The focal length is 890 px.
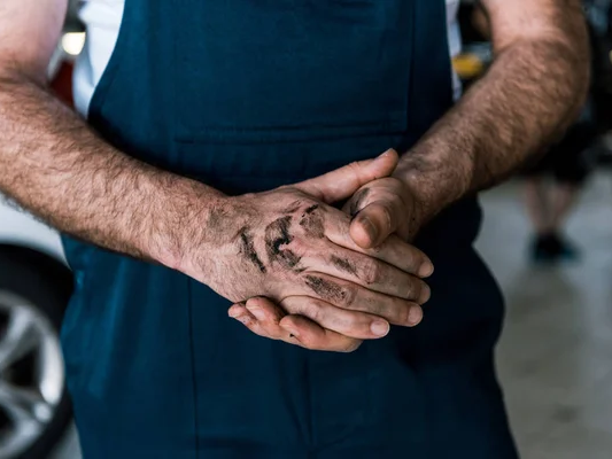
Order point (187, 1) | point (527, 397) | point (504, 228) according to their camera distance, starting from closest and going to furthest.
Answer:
point (187, 1) → point (527, 397) → point (504, 228)

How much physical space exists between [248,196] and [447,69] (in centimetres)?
36

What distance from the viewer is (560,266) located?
469 centimetres

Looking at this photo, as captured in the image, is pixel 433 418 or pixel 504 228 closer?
pixel 433 418

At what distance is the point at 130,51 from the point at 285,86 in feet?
0.62

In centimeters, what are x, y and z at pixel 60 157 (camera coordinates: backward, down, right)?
(-101, -8, -28)

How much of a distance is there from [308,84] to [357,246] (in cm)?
26

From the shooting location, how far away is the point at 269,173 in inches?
42.0

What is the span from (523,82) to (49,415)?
1.89 metres

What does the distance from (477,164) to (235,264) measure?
0.35m

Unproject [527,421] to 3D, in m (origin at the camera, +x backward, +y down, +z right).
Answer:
(-3.11, 0.67, 0.78)

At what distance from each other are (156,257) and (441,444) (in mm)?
450

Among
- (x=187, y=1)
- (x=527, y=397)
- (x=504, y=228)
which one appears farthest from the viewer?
(x=504, y=228)

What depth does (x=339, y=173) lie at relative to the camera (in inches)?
38.4

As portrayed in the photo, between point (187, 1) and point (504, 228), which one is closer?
point (187, 1)

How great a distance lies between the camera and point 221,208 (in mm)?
947

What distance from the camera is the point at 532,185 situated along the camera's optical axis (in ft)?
15.4

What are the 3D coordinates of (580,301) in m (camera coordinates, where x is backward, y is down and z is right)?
(-4.23, 0.34, 1.31)

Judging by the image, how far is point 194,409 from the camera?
42.9 inches

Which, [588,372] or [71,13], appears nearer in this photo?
[71,13]

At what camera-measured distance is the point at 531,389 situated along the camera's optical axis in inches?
132

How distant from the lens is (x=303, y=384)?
110cm

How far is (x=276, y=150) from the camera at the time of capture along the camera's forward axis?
1061 mm
